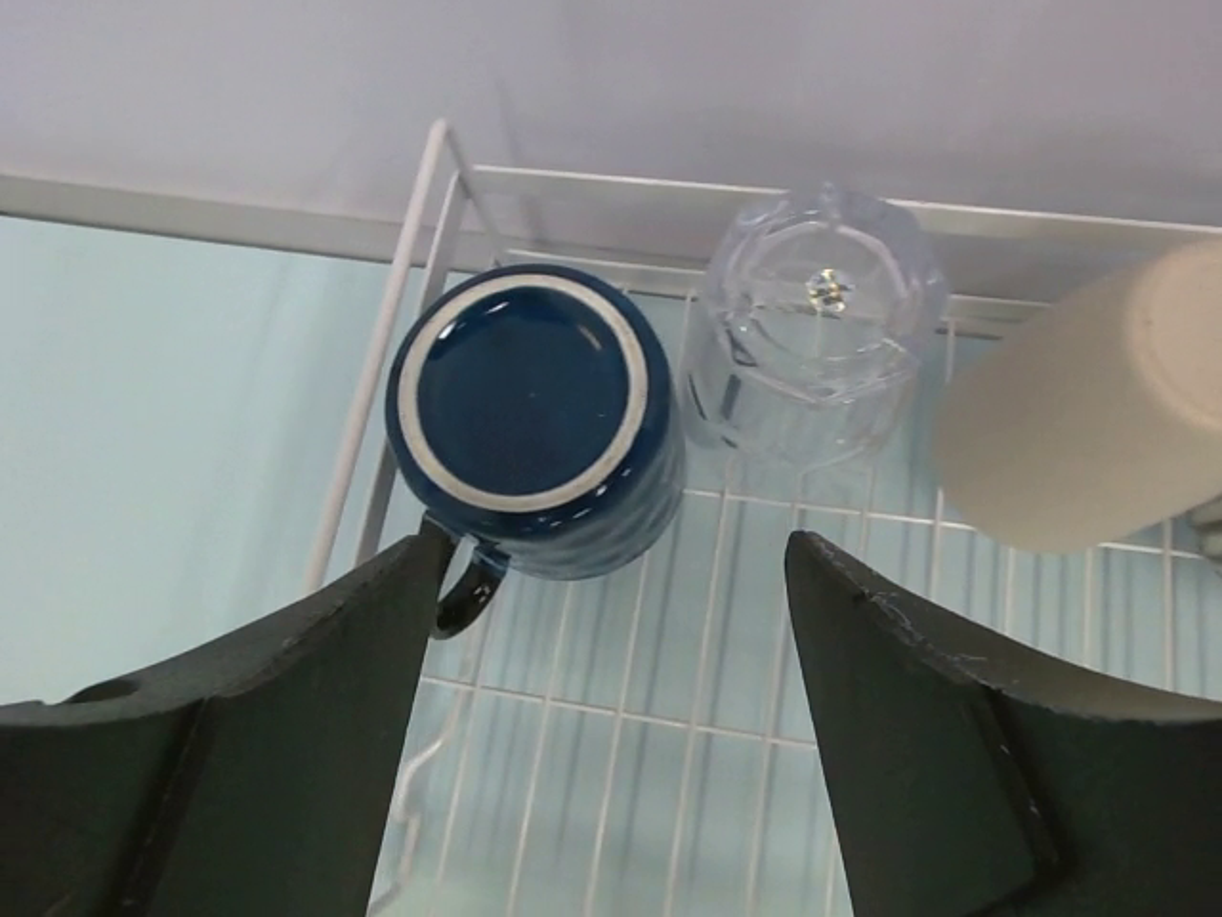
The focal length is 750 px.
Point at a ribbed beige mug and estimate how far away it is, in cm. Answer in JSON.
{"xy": [1079, 434], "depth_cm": 19.6}
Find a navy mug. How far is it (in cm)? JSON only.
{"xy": [531, 415], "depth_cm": 20.7}
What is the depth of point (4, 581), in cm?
34.1
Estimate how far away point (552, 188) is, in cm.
25.2
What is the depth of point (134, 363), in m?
0.365
